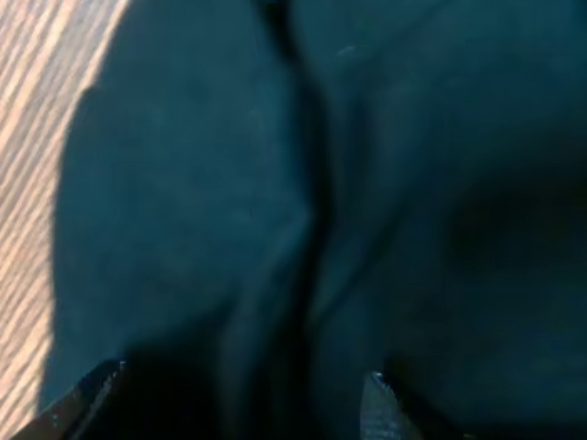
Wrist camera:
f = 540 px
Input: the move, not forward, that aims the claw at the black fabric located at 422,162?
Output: Right 33mm, up 33mm.
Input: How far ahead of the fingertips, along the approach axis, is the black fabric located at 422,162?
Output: Approx. 24mm.
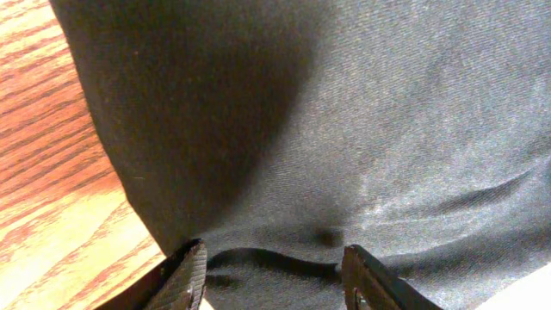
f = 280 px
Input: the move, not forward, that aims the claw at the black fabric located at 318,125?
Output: Right 16mm, up 39mm.
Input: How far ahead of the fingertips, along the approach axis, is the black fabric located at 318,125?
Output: Approx. 22mm.
